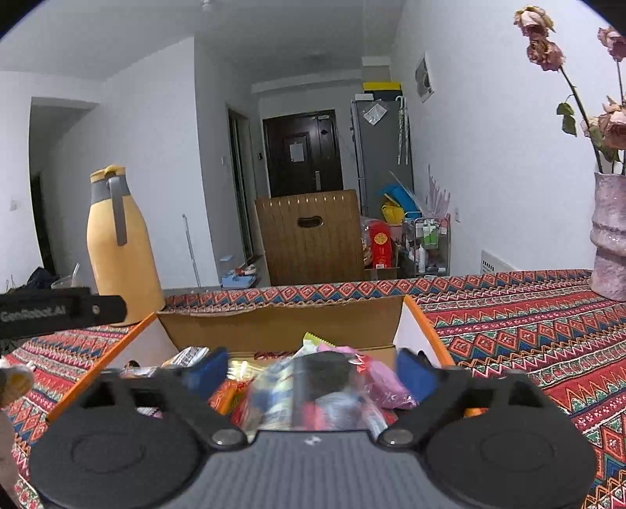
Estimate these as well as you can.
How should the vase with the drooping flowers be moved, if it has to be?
Slowly, upright, with a firm grip
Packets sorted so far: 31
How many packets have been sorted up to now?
So far, 31 packets have been sorted.
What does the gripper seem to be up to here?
Picking packets from a box, or placing them
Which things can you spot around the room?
Yellow jug, vase of flowers, box of packets, patterned tablecloth, fridge, dark door
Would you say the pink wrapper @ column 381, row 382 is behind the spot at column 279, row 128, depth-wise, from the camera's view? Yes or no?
no
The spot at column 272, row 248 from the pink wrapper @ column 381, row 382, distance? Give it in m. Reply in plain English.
A straight line from the spot at column 272, row 248 to the pink wrapper @ column 381, row 382 would be 0.88 m long.
